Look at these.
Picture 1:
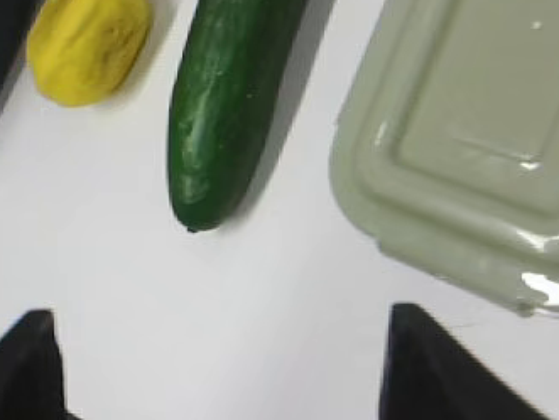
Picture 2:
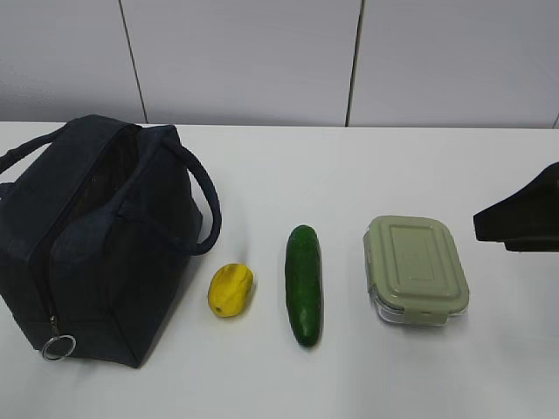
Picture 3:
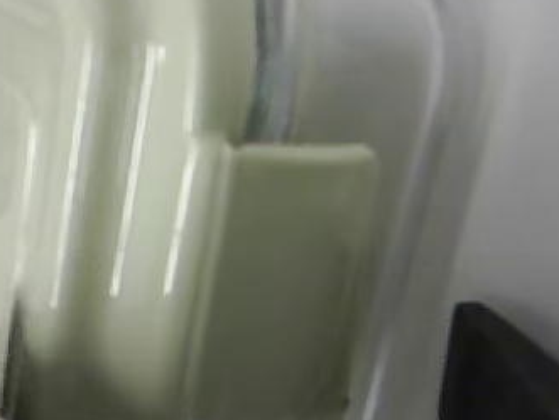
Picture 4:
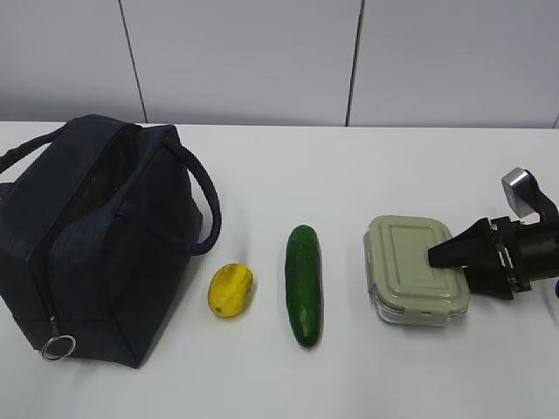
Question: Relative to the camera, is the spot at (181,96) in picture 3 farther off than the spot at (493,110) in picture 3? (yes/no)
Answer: No

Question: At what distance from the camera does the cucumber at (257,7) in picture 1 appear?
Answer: Estimated at 323 mm.

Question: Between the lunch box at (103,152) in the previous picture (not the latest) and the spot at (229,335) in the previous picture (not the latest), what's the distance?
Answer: Around 26 mm, point to point.

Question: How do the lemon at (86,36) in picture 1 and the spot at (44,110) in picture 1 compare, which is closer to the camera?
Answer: The lemon at (86,36) in picture 1 is the nearer one.

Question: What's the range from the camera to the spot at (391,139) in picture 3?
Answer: I'd say 124 mm.

